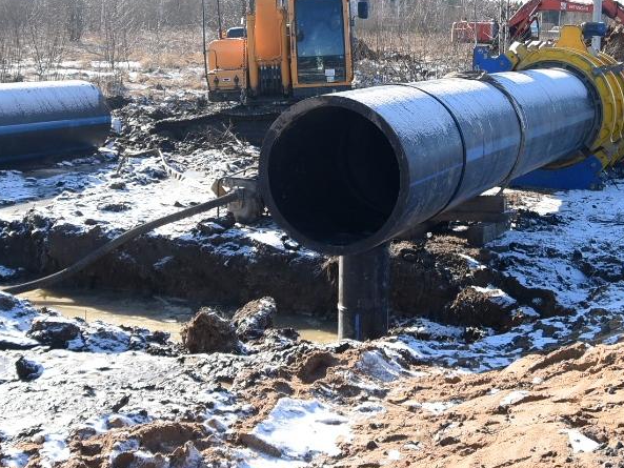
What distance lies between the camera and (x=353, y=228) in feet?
22.2

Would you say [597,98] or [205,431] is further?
[597,98]

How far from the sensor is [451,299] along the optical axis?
795 centimetres

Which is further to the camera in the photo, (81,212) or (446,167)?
(81,212)

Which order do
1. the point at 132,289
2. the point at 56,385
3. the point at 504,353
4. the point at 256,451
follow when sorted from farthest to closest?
the point at 132,289
the point at 504,353
the point at 56,385
the point at 256,451

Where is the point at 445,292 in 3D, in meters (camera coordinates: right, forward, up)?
(1.08, 8.01, -0.47)

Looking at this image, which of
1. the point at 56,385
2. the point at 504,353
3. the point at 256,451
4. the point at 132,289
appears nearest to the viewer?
the point at 256,451

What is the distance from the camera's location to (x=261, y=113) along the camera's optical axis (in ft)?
48.2

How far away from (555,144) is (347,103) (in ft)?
12.3

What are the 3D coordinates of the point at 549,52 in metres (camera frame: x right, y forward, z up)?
(2.65, 10.74, 2.03)

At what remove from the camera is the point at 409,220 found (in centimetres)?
594

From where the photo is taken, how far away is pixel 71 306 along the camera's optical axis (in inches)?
360

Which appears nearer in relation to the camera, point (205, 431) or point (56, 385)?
point (205, 431)

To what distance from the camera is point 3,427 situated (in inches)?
188

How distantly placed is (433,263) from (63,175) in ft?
20.8

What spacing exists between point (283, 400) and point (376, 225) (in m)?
2.15

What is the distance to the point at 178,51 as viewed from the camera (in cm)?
3805

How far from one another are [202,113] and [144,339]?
32.0 ft

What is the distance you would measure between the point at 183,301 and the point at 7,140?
185 inches

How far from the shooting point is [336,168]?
7.02 metres

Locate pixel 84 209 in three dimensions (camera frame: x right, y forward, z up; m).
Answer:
(-2.33, 10.37, 0.27)

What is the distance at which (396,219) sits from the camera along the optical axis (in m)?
5.79

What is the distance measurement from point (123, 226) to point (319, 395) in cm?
506
